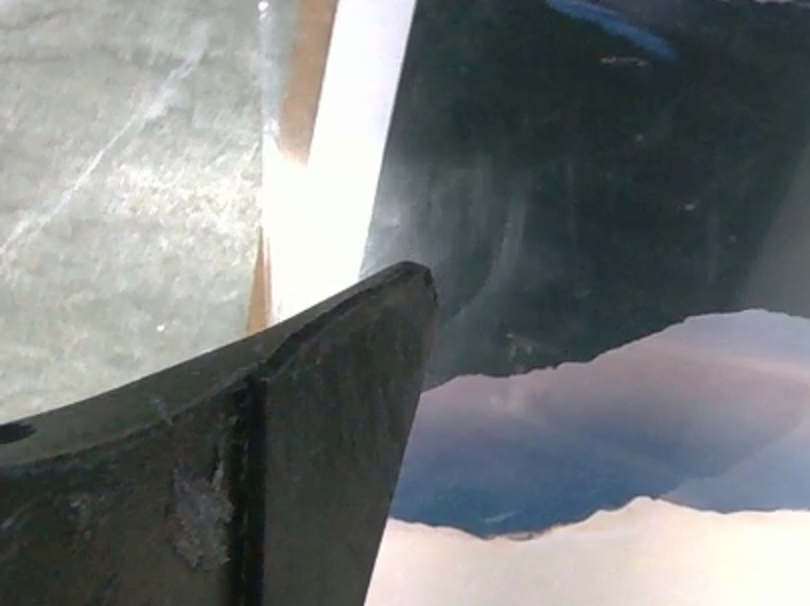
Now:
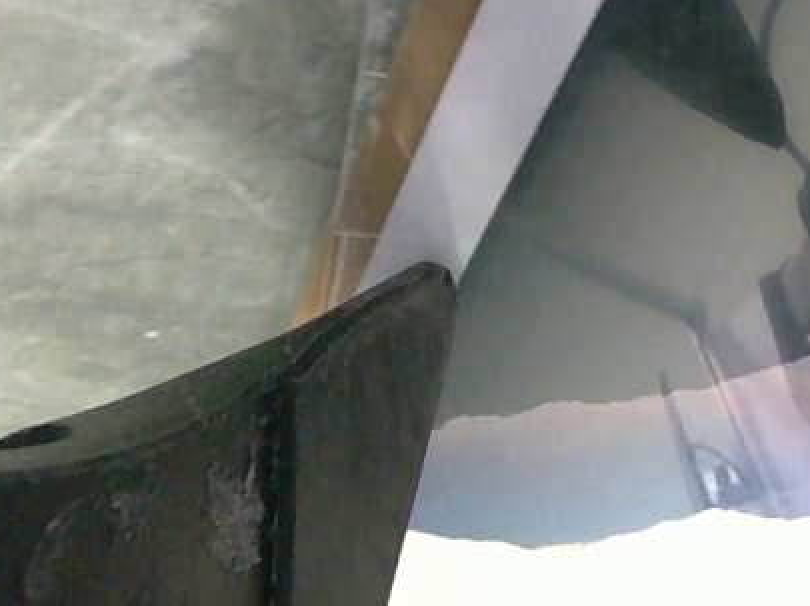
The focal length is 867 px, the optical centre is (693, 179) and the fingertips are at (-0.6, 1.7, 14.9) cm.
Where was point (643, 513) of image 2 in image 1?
[575, 500]
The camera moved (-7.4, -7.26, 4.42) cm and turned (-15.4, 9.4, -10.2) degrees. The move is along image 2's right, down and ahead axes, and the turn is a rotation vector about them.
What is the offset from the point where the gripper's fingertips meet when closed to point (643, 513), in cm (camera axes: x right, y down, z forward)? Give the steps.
In image 1: (575, 500)
Lens distortion: small
Corrected for the turn = (575, 500) rotated by (15.4, -9.4, 10.2) degrees = (402, 224)
Disparity in y = 224 - 513 = -289 px
Pixels from centre = 224 - 179 = 45 px
Depth = (focal length · move down - pixels from centre · move ahead) / disparity = (867 · (-7.26) - 45 · 4.42) / (-289) = (-6294.42 - 198.9) / (-289) = -6493.32 / (-289) = 22.5 cm
Right of the camera = (x - centre x) · depth / focal length = (643 - 693) · 22.5 / 867 = -1.3 cm
Down from the camera = (y - centre y) · depth / focal length = (513 - 179) · 22.5 / 867 = 8.7 cm
From the fingertips = (right, down, depth) - fingertips = (-1.3, 8.7, 22.5) - (-0.6, 1.7, 14.9) = (-0.7, 7.0, 7.6) cm
If I closed now, would that point be between the fingertips? no
